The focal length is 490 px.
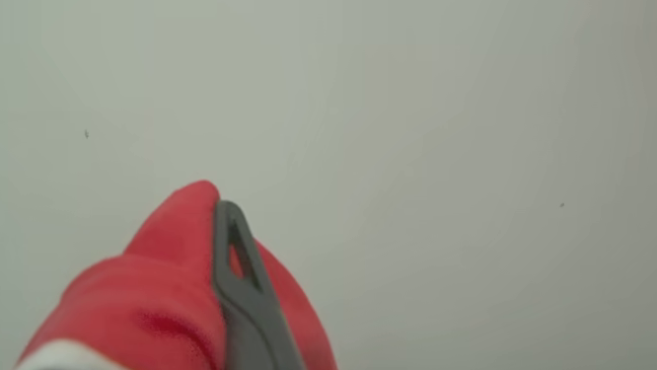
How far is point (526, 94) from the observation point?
58.7cm

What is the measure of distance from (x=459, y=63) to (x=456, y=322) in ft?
0.97

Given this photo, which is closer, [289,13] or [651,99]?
[289,13]

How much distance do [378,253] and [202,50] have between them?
0.29 meters

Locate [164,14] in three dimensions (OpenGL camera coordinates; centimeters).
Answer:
(-16.3, 17.2, -46.4)

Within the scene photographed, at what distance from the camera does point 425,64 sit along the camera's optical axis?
55.0 centimetres

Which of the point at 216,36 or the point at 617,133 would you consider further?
the point at 617,133

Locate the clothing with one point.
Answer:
(158, 306)

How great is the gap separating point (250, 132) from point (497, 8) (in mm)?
288

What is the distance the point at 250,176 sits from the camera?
532 millimetres

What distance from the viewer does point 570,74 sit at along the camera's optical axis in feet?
1.95

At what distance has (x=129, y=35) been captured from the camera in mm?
461

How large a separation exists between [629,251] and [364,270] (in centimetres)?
32.4

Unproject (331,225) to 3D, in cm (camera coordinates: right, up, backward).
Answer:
(0.1, -4.5, -55.9)

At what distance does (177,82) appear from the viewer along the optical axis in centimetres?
48.6

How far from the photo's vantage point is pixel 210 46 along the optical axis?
1.593 feet

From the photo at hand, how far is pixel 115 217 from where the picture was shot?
0.50 meters
